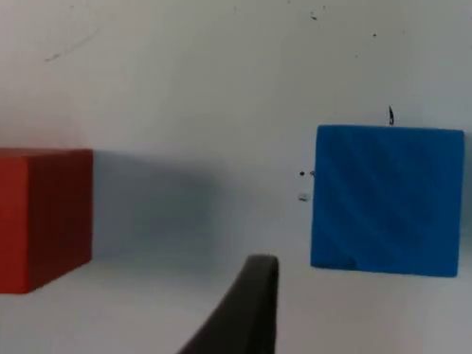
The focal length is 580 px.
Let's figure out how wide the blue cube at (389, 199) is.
1.9 inches
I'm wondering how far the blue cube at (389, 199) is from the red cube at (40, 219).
5.0 inches
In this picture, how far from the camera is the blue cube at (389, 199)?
7.5 inches
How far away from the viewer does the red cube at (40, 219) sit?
8.5 inches
